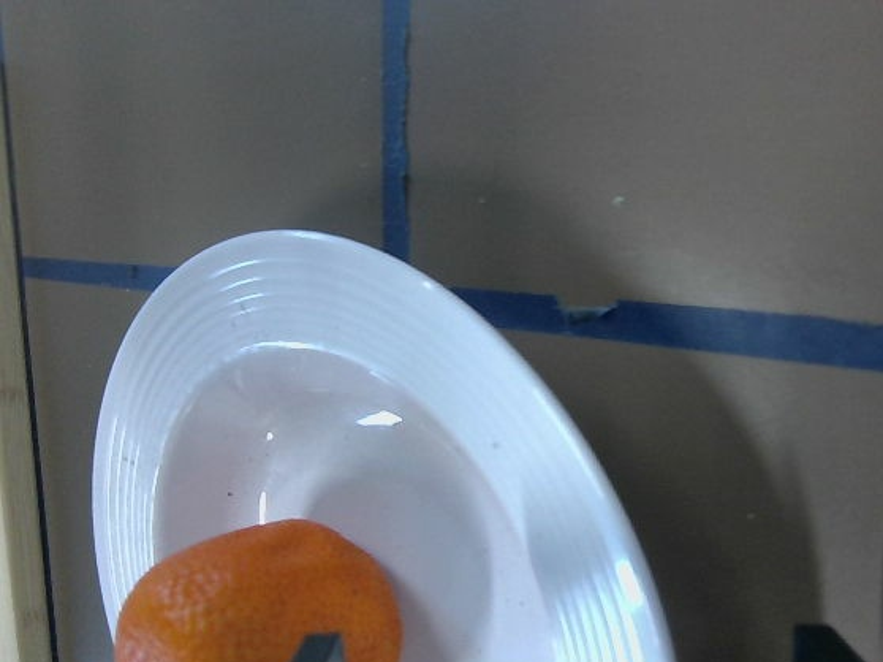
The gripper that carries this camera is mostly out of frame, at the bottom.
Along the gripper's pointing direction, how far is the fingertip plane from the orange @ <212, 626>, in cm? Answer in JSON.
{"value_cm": 1.9}

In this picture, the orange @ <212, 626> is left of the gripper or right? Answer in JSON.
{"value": "left"}

